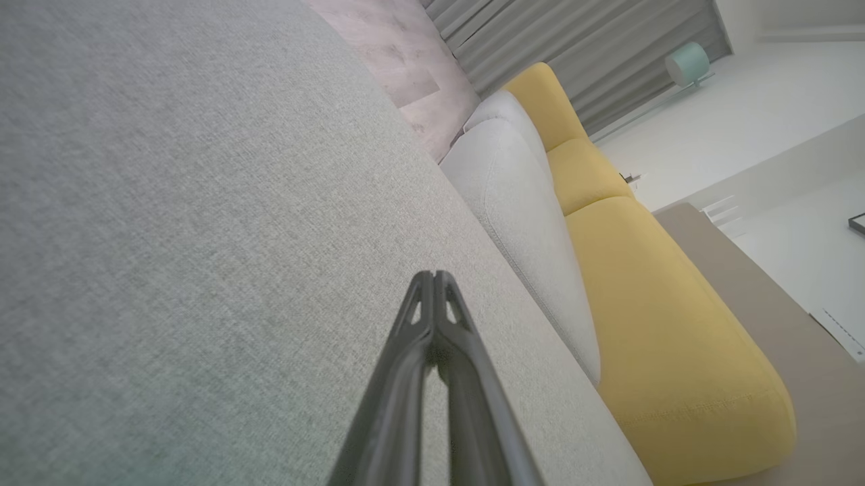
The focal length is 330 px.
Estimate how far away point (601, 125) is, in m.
3.277
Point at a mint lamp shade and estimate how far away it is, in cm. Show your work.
Location: (689, 59)
Edge pixels: (678, 48), (698, 81)
Apparent size = √((698 - 678)² + (81 - 48)²) = 39 px
True size ≈ 29.8 cm
Distance from the camera = focal length × true size / apparent size = 330 × 29.8 / 39 = 252.2 cm
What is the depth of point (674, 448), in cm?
71.4
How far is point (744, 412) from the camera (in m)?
0.638
